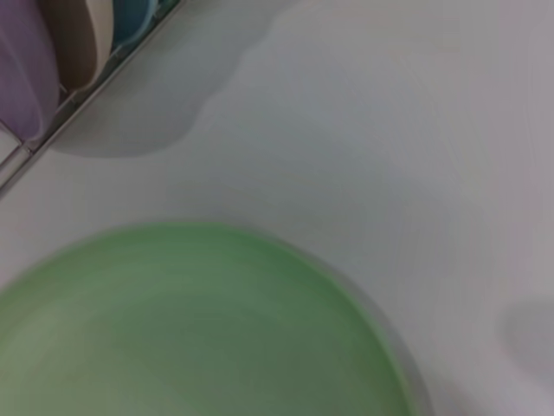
| lens-to-point [22, 271] distance | 10.2 inches |
| lens-to-bare counter at [381, 130] distance | 10.9 inches |
| lens-to-point [129, 323] distance | 9.4 inches |
